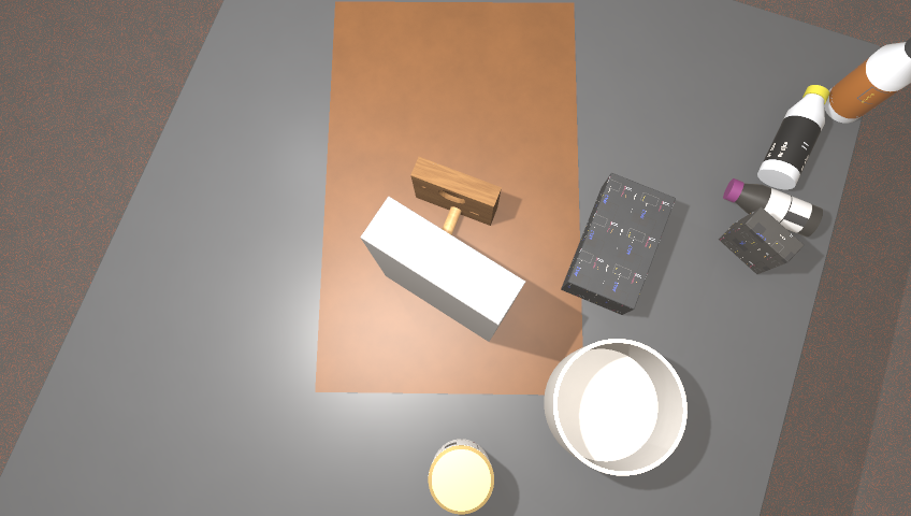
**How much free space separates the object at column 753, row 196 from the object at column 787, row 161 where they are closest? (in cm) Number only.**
1.2

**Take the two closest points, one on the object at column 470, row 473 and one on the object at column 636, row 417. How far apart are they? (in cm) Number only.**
8.6

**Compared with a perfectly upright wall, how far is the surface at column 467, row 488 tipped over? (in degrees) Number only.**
90

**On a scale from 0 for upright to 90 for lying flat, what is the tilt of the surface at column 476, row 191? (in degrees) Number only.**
90

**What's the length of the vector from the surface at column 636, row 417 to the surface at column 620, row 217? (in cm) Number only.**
25.8

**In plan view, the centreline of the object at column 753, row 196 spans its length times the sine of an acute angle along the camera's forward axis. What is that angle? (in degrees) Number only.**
24

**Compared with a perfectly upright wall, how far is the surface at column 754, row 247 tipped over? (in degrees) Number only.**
0

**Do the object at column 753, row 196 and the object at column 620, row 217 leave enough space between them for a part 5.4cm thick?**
Yes.

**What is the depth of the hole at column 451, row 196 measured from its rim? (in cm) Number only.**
0.6

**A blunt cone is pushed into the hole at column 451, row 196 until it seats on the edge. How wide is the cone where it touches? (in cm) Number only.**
3.7

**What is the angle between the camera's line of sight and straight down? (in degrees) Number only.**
11

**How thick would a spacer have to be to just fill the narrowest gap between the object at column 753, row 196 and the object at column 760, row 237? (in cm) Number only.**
1.6

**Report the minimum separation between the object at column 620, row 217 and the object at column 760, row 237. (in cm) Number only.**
8.4

